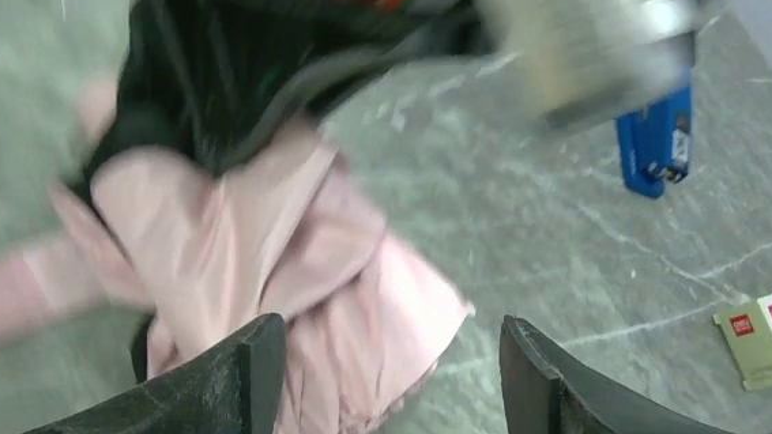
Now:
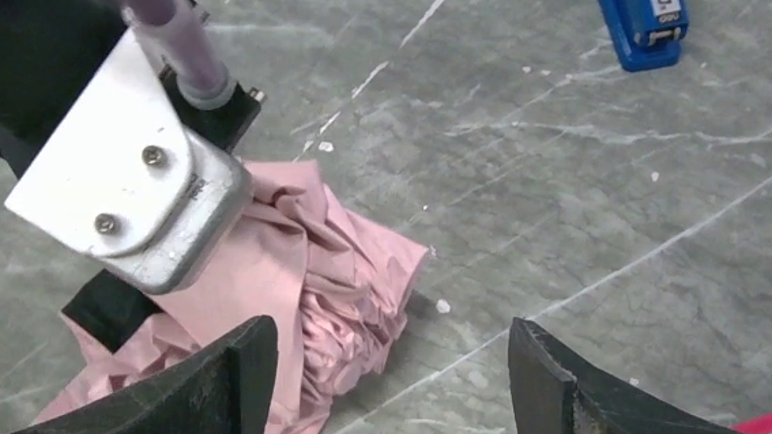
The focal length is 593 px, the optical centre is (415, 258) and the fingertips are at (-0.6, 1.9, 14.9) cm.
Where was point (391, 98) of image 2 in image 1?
[461, 112]
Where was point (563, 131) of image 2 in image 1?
[580, 208]
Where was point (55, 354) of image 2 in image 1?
[27, 176]
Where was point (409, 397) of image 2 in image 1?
[425, 383]
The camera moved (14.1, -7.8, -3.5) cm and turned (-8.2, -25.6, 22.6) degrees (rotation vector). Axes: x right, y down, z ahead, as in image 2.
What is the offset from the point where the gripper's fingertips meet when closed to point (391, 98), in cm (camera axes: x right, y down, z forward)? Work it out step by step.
Match in image 1: (461, 112)
Lens distortion: small
With the camera's turn undone = (461, 112) rotated by (8.2, 25.6, -22.6) degrees = (665, -72)
Parallax in x = 665 - 391 = 274 px
Pixels from centre = 665 - 415 = 250 px
Depth = (focal length · move right - pixels from centre · move ahead) / parallax = (593 · 14.1 - 250 · (-3.5)) / 274 = (8361.3 - (-875)) / 274 = 9236.3 / 274 = 33.7 cm
Right of the camera = (x - centre x) · depth / focal length = (391 - 415) · 33.7 / 593 = -1.4 cm
Down from the camera = (y - centre y) · depth / focal length = (98 - 258) · 33.7 / 593 = -9.1 cm
From the fingertips = (right, down, depth) - fingertips = (-1.4, -9.1, 33.7) - (-0.6, 1.9, 14.9) = (-0.8, -11.0, 18.8) cm
Between the fingers? no
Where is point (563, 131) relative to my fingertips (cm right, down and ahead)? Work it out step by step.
Match in image 1: (580, 208)
Lens distortion: small
With the camera's turn undone = (580, 208) rotated by (8.2, 25.6, -22.6) degrees = (871, -45)
Parallax in x = 871 - 563 = 308 px
Pixels from centre = 871 - 415 = 456 px
Depth = (focal length · move right - pixels from centre · move ahead) / parallax = (593 · 14.1 - 456 · (-3.5)) / 308 = (8361.3 - (-1596)) / 308 = 9957.3 / 308 = 32.3 cm
Right of the camera = (x - centre x) · depth / focal length = (563 - 415) · 32.3 / 593 = 8.1 cm
Down from the camera = (y - centre y) · depth / focal length = (131 - 258) · 32.3 / 593 = -6.9 cm
From the fingertips = (right, down, depth) - fingertips = (8.1, -6.9, 32.3) - (-0.6, 1.9, 14.9) = (8.7, -8.8, 17.4) cm
Between the fingers? no
